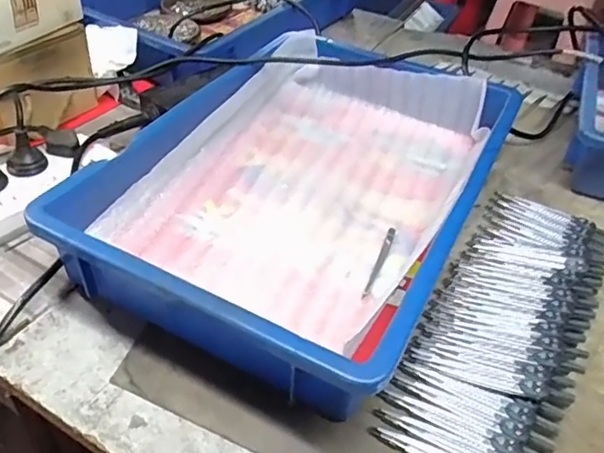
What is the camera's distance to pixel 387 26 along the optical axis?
34.50 inches

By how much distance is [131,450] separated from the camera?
35.1 cm

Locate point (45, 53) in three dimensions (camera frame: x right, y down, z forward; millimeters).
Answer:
(-273, -185, 577)

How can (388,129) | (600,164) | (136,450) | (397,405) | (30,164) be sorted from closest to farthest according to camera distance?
1. (136,450)
2. (397,405)
3. (30,164)
4. (600,164)
5. (388,129)

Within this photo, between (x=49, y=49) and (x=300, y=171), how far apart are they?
299 mm

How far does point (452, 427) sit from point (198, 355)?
0.606 feet

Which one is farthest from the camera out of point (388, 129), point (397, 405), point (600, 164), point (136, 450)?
point (388, 129)

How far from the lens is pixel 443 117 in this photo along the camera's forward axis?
63.5 centimetres

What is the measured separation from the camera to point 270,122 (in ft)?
2.077

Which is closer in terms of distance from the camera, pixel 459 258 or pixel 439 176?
pixel 459 258

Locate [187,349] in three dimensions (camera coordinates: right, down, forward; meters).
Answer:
(-0.086, 0.092, 0.412)

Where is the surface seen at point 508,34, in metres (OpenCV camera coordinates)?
(0.683, -0.637, 1.873)

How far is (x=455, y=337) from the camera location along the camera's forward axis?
0.433 m

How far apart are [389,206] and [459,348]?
0.165 m

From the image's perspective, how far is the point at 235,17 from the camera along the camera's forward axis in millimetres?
876

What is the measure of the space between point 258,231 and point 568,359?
26.4 centimetres

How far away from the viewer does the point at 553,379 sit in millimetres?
399

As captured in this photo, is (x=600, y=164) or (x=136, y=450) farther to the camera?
(x=600, y=164)

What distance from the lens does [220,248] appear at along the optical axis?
18.89 inches

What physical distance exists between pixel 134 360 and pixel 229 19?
25.01 inches

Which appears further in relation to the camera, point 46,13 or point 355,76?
point 355,76

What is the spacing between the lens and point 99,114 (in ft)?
2.170

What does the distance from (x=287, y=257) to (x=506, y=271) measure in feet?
0.625
